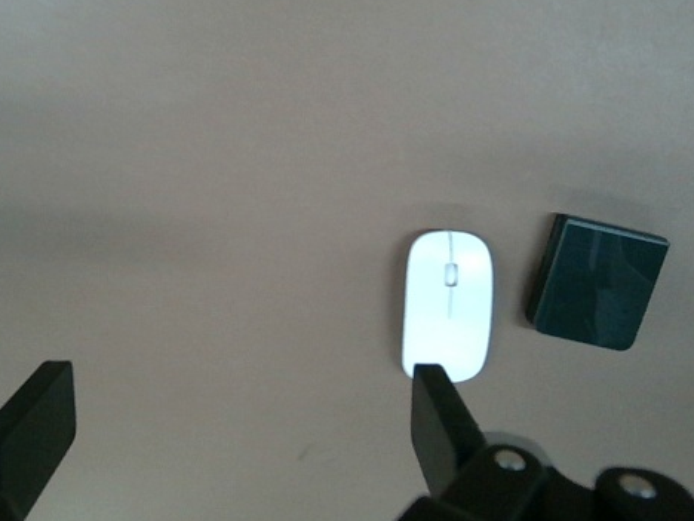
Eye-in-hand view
A lid slides in horizontally and hides the black phone only after hiding the white oval mouse. From which side of the image does it enter: left or right? Format: JSON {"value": "left"}
To bring the white oval mouse toward the black phone, should the gripper drag it leftward in the image? Format: JSON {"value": "no"}
